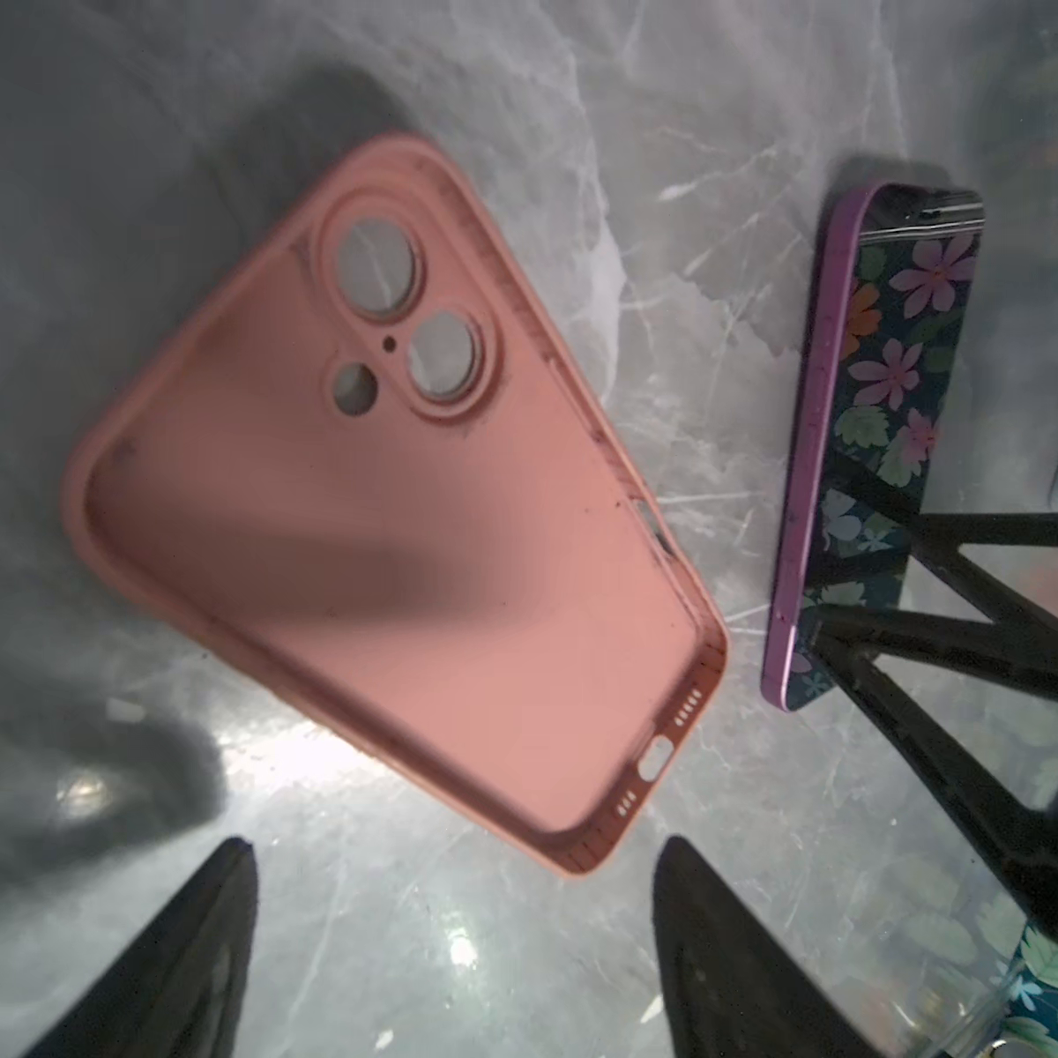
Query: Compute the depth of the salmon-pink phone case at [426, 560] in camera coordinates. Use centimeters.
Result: 11.5
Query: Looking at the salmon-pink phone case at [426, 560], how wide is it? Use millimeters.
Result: 82
